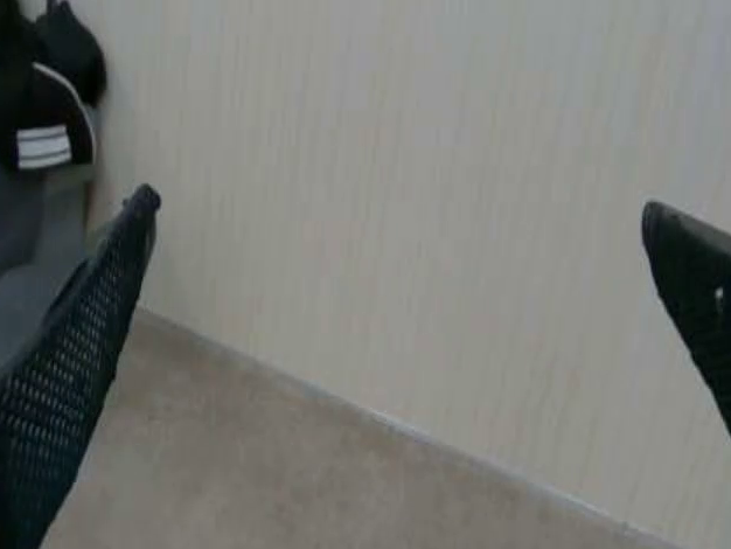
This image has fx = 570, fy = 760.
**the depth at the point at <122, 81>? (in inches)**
From the viewpoint of this photo, the point at <122, 81> is 39.7 in away.

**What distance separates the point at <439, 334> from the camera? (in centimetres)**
The camera sees the point at <439, 334> at a depth of 94.7 cm.

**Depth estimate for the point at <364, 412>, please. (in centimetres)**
The distance from the camera to the point at <364, 412> is 101.0 cm.

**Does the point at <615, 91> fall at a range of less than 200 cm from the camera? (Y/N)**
Y.

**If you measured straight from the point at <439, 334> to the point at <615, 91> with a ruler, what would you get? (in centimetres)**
The segment joining the point at <439, 334> and the point at <615, 91> has a length of 38.4 cm.

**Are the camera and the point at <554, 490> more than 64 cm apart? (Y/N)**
Y.

